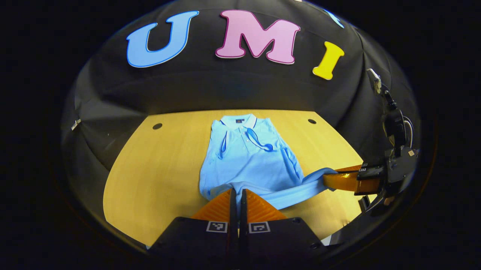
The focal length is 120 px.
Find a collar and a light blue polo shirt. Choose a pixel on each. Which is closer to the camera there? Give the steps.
Collar: at (227, 120), depth ≈ 55.4 cm
Light blue polo shirt: at (251, 162), depth ≈ 36.7 cm
Depths: 36.7 < 55.4
Closer: light blue polo shirt
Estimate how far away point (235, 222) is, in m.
0.070
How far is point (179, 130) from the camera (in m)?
0.480
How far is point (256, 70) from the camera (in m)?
0.439
